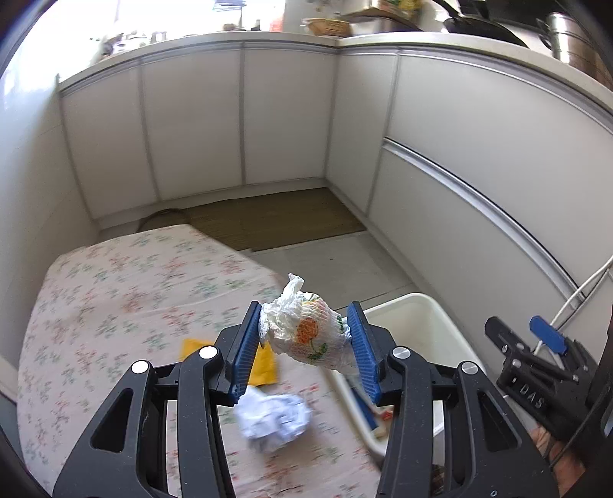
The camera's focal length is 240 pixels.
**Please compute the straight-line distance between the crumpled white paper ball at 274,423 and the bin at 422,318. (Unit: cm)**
Around 32.8cm, point to point.

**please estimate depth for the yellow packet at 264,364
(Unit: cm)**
About 27.2cm.

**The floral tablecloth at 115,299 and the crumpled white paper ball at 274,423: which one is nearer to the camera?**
The crumpled white paper ball is in front.

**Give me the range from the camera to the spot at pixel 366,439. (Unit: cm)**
That's 20.8cm.

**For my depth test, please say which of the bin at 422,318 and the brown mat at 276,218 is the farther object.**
My answer is the brown mat.

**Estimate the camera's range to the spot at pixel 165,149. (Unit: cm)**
76.5cm.

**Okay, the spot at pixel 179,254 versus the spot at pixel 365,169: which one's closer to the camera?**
The spot at pixel 179,254, it seems.

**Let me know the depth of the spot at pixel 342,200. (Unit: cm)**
About 112.2cm.

